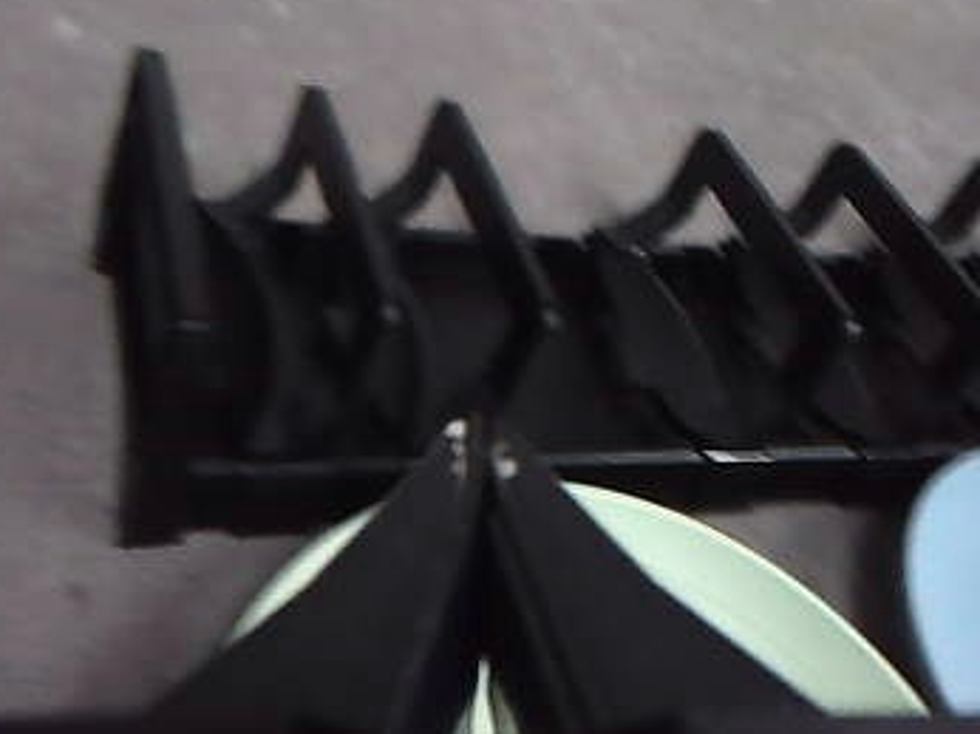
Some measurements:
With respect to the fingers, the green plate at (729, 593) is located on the right.
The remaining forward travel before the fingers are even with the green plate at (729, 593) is 0.198 m.
